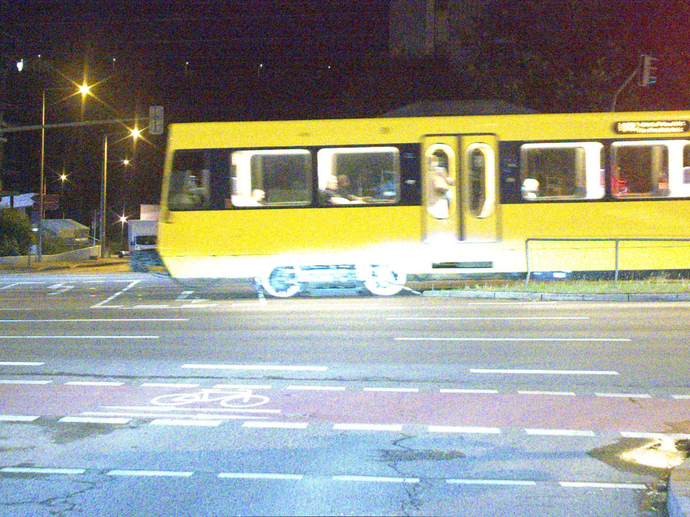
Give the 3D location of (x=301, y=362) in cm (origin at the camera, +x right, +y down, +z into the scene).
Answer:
(-49, 115, 1651)

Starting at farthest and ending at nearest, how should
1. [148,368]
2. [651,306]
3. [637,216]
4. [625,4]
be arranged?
[625,4] → [637,216] → [651,306] → [148,368]

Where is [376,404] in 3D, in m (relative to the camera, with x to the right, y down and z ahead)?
(0.28, 1.26, 12.85)

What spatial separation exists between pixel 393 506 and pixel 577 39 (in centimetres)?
5866

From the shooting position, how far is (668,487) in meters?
9.10

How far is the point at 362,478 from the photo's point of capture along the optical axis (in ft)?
29.8

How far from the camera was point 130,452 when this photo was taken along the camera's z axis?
1003cm

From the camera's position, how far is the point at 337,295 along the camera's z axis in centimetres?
2885

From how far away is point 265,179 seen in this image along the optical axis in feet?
92.8

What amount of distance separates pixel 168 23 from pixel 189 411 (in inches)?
727

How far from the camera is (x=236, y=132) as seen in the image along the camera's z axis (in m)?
28.4

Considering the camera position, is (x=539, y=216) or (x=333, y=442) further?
(x=539, y=216)

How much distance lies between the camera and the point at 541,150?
2803 centimetres

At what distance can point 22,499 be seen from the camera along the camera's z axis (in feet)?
27.3

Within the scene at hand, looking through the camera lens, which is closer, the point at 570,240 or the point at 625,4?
the point at 570,240

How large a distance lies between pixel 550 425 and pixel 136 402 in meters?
3.61

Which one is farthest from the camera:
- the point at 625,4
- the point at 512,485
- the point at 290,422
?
the point at 625,4

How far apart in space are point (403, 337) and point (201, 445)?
952 centimetres

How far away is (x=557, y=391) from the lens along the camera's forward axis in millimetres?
14144

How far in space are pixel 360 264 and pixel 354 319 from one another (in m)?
5.82

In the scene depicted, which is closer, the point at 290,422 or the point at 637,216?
the point at 290,422

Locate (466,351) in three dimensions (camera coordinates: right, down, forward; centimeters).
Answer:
(147, 112, 1788)

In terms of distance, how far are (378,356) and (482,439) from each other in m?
6.27
